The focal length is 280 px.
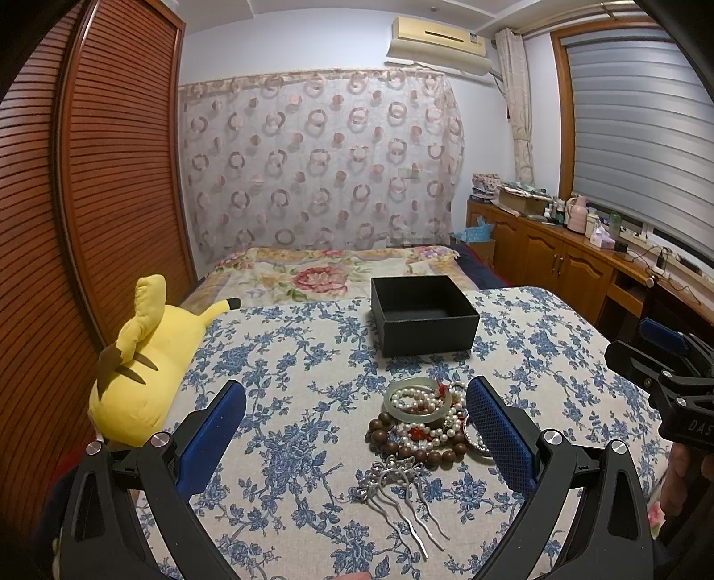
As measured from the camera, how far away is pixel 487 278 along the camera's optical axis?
4.058ft

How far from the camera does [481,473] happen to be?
0.655 ft

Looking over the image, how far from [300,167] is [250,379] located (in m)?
1.987

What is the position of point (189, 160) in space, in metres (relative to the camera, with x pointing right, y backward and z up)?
(-1.340, -1.686, 1.153)

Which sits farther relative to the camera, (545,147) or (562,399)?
(545,147)

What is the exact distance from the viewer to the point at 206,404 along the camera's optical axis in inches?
10.85

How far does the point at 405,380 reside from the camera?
29.8 cm

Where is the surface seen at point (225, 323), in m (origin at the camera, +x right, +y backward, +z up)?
(-0.221, -0.426, -0.033)

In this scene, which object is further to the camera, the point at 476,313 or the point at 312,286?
the point at 312,286

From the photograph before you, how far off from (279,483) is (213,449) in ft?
0.555

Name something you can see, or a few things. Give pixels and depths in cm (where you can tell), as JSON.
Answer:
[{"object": "wooden cabinet", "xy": [562, 259], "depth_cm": 125.2}, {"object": "yellow plush toy", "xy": [139, 379], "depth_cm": 40.0}, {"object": "blue-flowered tablecloth", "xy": [290, 402], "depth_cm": 28.8}, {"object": "pale green jade bangle", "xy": [417, 400]}, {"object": "silver hair comb", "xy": [390, 471], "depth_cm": 20.9}, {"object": "bed", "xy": [330, 272], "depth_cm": 132.4}]

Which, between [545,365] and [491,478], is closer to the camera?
[491,478]

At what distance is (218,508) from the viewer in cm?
16.7

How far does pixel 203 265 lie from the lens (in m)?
2.124

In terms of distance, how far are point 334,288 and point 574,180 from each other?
1.941 meters

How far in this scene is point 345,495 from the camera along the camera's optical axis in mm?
193

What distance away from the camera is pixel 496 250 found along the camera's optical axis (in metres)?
1.905

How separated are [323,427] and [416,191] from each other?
220.0 centimetres
